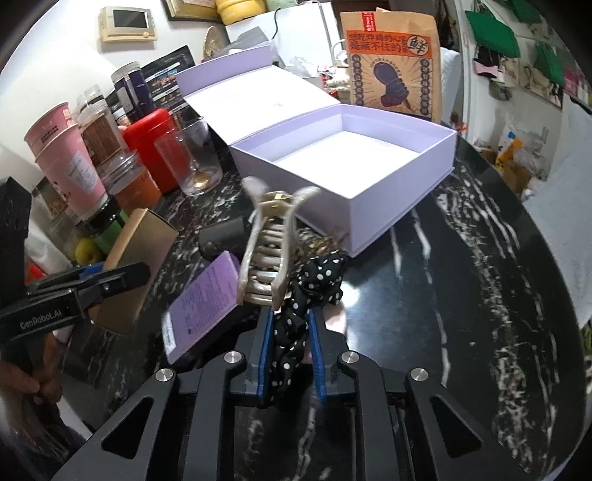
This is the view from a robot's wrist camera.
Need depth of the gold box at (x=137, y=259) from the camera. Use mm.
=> 145 mm
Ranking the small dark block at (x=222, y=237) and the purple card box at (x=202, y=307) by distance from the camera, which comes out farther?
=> the small dark block
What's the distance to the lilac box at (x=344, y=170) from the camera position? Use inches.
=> 11.0 in
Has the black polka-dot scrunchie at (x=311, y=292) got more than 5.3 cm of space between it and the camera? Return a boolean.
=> true
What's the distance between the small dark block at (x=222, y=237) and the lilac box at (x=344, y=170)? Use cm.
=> 18.7 cm
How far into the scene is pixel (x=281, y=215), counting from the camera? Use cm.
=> 13.3 cm
